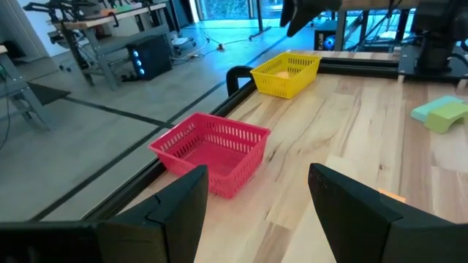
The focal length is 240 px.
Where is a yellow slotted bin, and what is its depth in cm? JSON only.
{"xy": [295, 82], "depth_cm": 52.0}
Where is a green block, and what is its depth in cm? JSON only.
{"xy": [450, 113], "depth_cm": 37.0}
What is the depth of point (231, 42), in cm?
441.1
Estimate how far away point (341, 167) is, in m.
0.347
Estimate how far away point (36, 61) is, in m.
4.653
